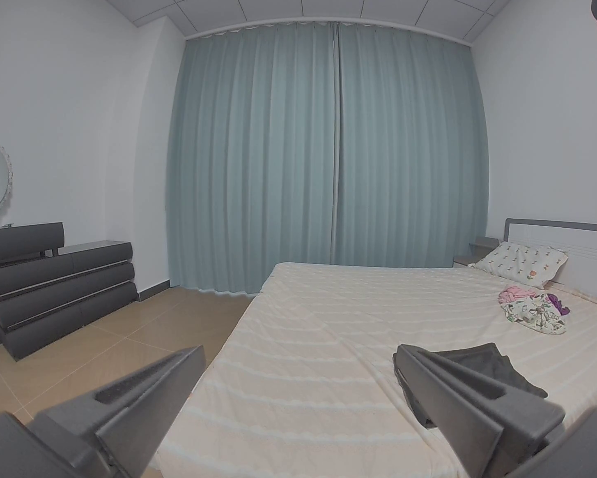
what depth is pixel <226, 328> at
Use a full sentence. Answer: From the lens, pixel <226, 328> is about 1.37 m away.
Can you tell how far pixel <472, 328> is from the camera? Use a full sentence. Answer: From where the picture was taken, pixel <472, 328> is about 0.60 m away.
Work out how far pixel <126, 214> is from pixel <357, 115>. Use a full sentence. Answer: The real-world distance between pixel <126, 214> and pixel <357, 115> is approximately 2.26 m.
Say the depth of pixel <133, 319>. Use a full sentence. Answer: The range from the camera to pixel <133, 319> is 1.29 m.
Estimate the camera's range to pixel <455, 228>. Use a full sentence. Answer: The depth of pixel <455, 228> is 1.81 m.
